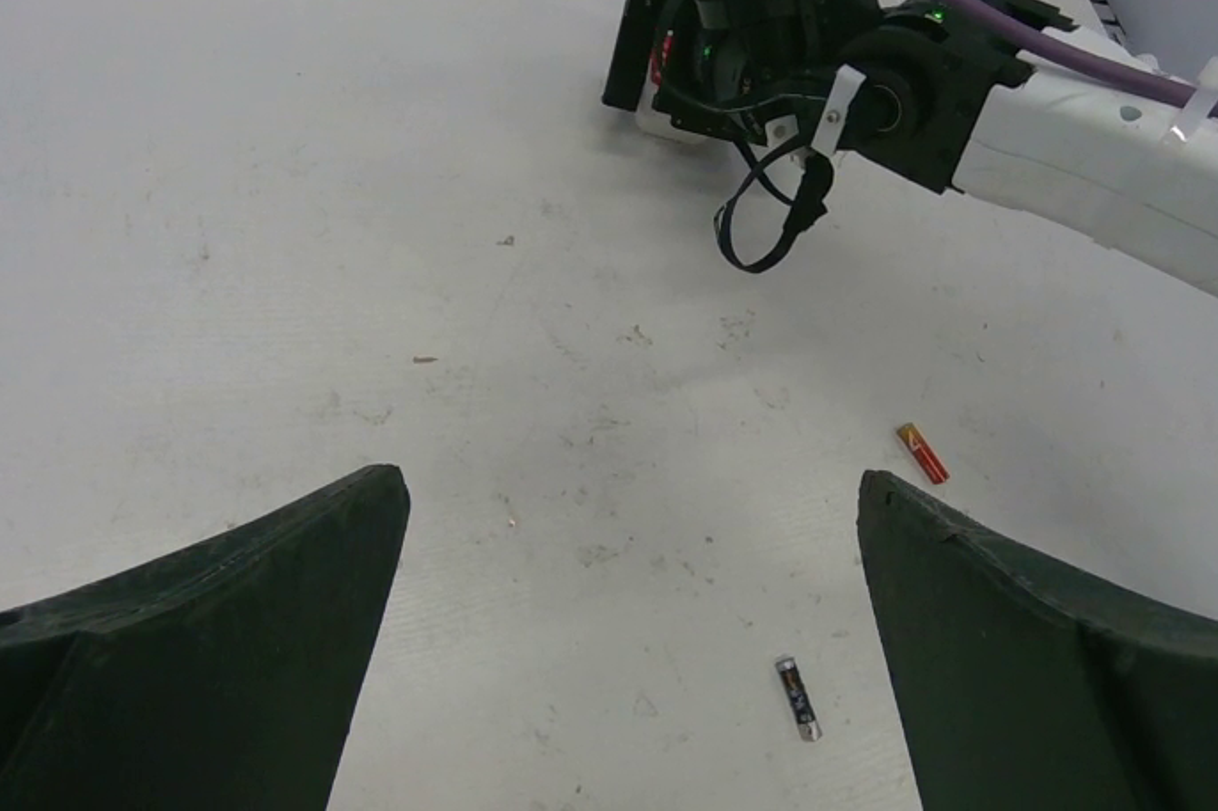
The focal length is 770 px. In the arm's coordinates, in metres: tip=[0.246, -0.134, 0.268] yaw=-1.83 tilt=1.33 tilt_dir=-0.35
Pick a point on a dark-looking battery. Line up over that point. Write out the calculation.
Dark-looking battery: pixel (789, 669)
Going straight down, the gripper lands at: (470, 639)
Error right in the picture ≈ 0.169 m
Error up in the picture ≈ -0.008 m
Picture right, in the arm's axes = (cos(yaw), sin(yaw)) = (cos(-1.83), sin(-1.83)) = (-0.256, -0.967)
Picture up, in the arm's axes = (-sin(yaw), cos(yaw)) = (0.967, -0.256)
Move = error right × picture right + error up × picture up = 0.169 × (-0.256, -0.967) + (-0.008) × (0.967, -0.256) = (-0.051, -0.161) m
Goal = tip + move = (0.246, -0.134) + (-0.051, -0.161) = (0.195, -0.295) m
Length of the move = √((-0.051)² + (-0.161)²) = 0.169 m
Lined up to begin with (within 0.02 m)? 0.169 ≥ 0.02, so no
